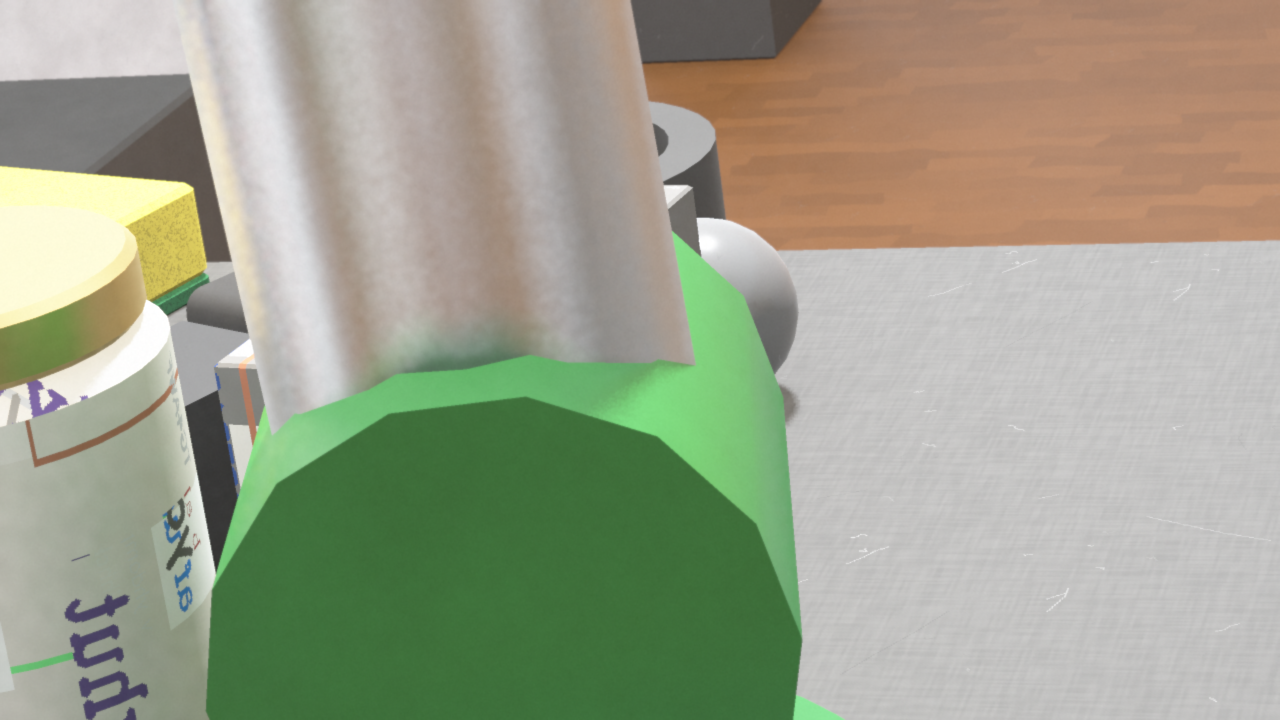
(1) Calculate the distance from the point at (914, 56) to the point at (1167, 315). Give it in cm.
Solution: 284.9 centimetres
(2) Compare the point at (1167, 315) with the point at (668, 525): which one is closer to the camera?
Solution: the point at (668, 525)
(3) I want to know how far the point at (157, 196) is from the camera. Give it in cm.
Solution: 104.9 centimetres
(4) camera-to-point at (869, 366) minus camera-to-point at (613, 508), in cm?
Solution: 37.0 centimetres
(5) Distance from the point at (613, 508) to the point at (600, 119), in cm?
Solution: 6.4 centimetres
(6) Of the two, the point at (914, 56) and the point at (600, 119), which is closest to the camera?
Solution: the point at (600, 119)
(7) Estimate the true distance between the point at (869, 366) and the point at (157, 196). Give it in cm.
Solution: 23.5 centimetres
